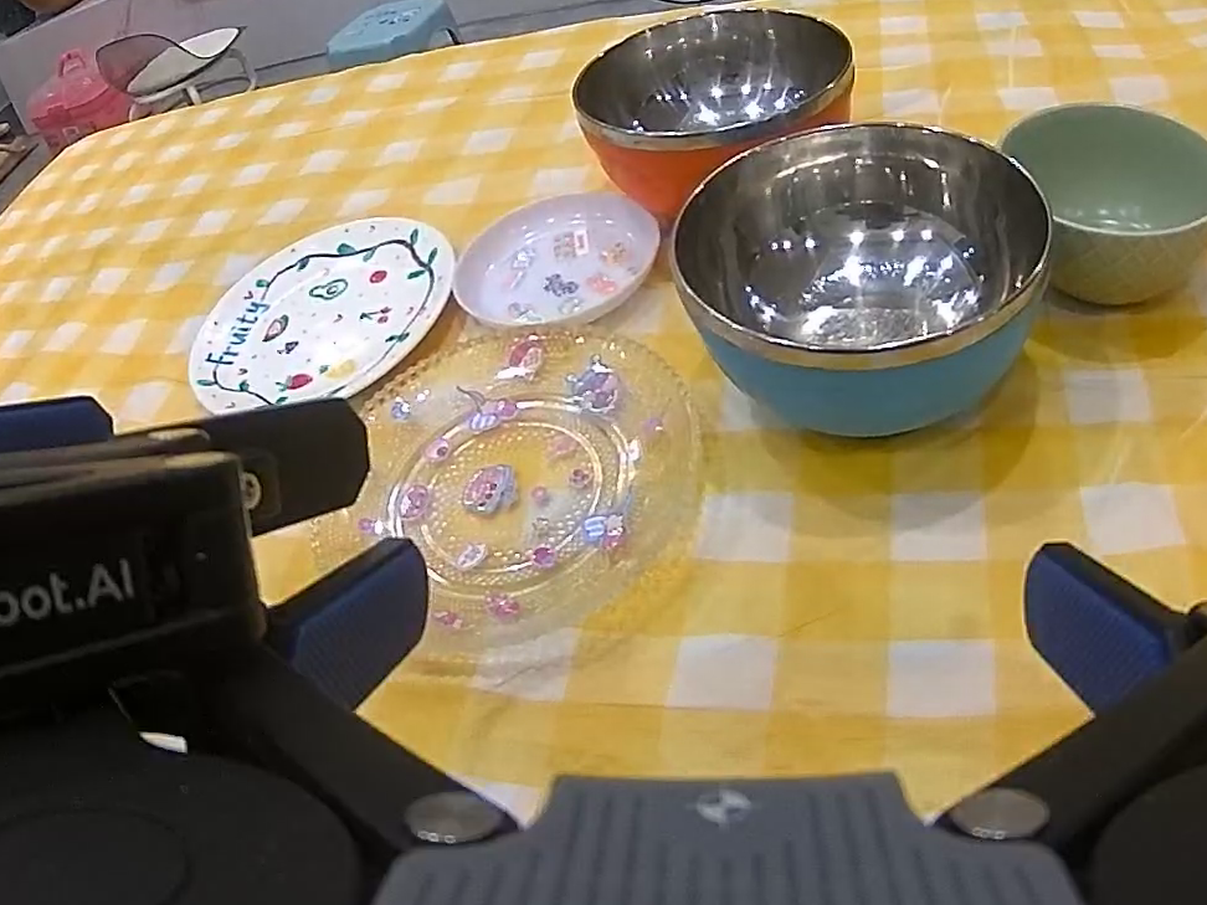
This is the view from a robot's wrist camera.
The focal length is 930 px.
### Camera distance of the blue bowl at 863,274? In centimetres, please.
about 33.5 cm

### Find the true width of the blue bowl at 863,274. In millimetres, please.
about 122 mm

